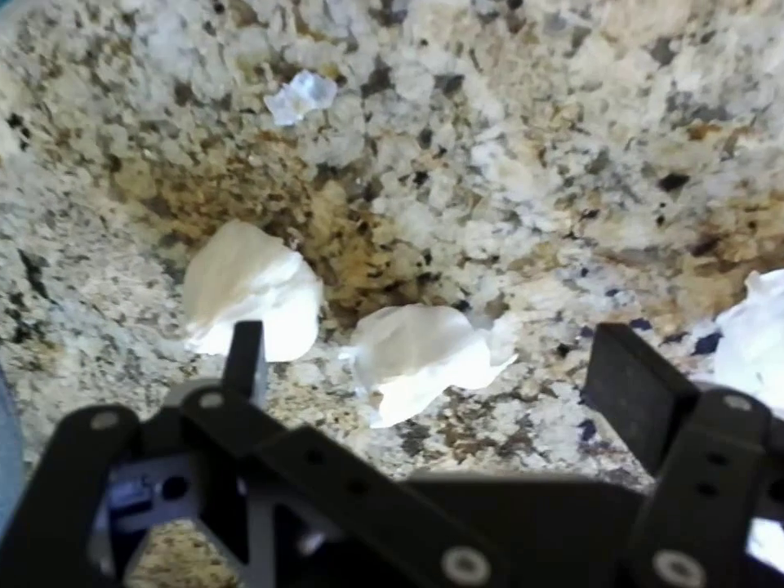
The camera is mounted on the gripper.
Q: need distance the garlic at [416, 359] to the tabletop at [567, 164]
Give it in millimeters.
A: 89
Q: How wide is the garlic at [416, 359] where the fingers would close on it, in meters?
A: 0.035
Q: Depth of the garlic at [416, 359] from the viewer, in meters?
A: 0.226
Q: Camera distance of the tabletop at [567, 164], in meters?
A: 0.214
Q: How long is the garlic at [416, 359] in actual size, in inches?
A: 2.8
